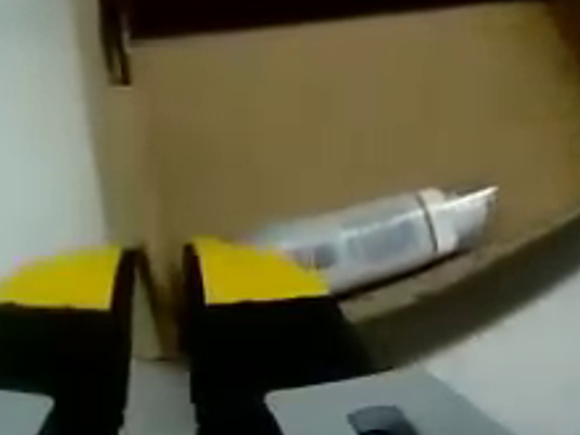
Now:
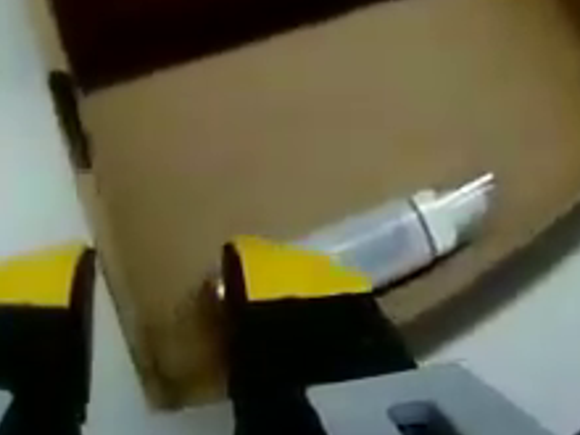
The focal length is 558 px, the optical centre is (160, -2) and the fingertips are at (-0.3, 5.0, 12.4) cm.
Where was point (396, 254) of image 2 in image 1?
[402, 247]
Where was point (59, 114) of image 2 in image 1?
[101, 36]
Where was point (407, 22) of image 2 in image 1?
[427, 35]
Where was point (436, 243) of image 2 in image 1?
[438, 243]
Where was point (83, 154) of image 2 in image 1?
[122, 76]
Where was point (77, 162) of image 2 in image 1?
[113, 86]
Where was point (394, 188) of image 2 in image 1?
[405, 183]
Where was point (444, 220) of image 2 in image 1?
[447, 222]
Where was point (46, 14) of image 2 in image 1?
out of view
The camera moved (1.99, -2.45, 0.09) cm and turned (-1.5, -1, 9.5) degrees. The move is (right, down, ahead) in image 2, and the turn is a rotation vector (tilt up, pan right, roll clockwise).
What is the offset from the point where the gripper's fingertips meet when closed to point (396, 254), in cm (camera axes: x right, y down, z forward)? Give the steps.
Same point in image 1: (402, 247)
Lens distortion: too large to triangulate
Depth by eye ≈ 16.9 cm
Right of the camera ≈ 8.3 cm
Down from the camera ≈ 9.0 cm
Offset = (right, down, depth) - fingertips = (8.3, 9.0, 16.9) - (-0.3, 5.0, 12.4) = (8.6, 4.0, 4.5) cm
If I closed now, would that point be between the fingertips? no
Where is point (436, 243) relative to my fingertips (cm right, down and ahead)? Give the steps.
Same point in image 1: (438, 243)
Lens distortion: too large to triangulate
Depth by eye ≈ 17.1 cm
Right of the camera ≈ 10.0 cm
Down from the camera ≈ 8.9 cm
Offset = (right, down, depth) - fingertips = (10.0, 8.9, 17.1) - (-0.3, 5.0, 12.4) = (10.3, 3.9, 4.7) cm
If I closed now, would that point be between the fingertips? no
